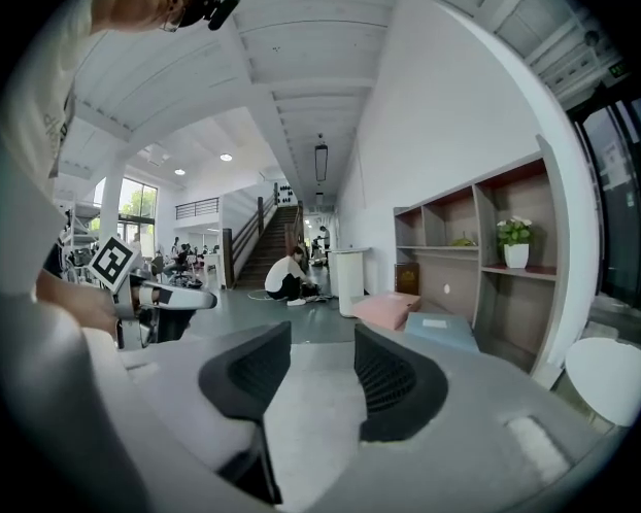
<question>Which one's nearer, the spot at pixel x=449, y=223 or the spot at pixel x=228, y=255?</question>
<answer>spot at pixel x=449, y=223</answer>
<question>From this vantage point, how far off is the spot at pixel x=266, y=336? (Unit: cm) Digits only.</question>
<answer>8</answer>
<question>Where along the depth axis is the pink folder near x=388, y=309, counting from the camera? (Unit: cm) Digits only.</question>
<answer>68</answer>
